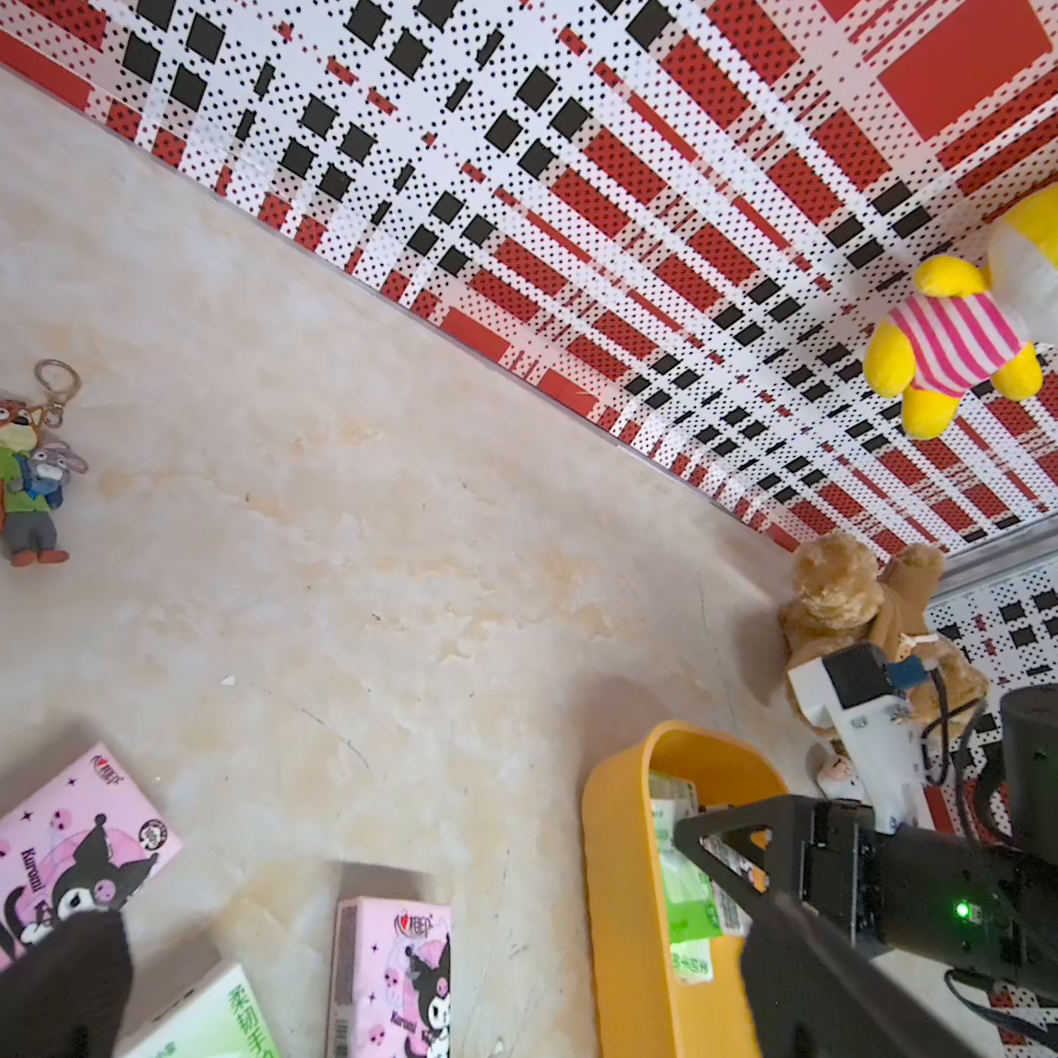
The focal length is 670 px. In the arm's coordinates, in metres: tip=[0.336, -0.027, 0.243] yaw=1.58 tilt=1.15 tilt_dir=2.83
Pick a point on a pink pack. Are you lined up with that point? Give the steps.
Pink pack: pixel (80, 845)
Going straight down, the gripper lands at: (82, 996)
Offset right in the image ≈ -0.019 m
Offset up in the image ≈ 0.044 m
Image right, in the arm's axes = (cos(yaw), sin(yaw)) = (cos(1.58), sin(1.58)) = (-0.009, 1.000)
Image up, in the arm's axes = (-sin(yaw), cos(yaw)) = (-1.000, -0.009)
Move = offset right * image right + offset up * image up = -0.019 * (-0.009, 1.000) + 0.044 * (-1.000, -0.009) = (-0.044, -0.019) m
Target = tip + move = (0.336, -0.027) + (-0.044, -0.019) = (0.292, -0.046) m
Distance to move = sqrt((-0.044)^2 + (-0.019)^2) = 0.048 m
Lined up (within 0.02 m)? 0.048 >= 0.02, so no
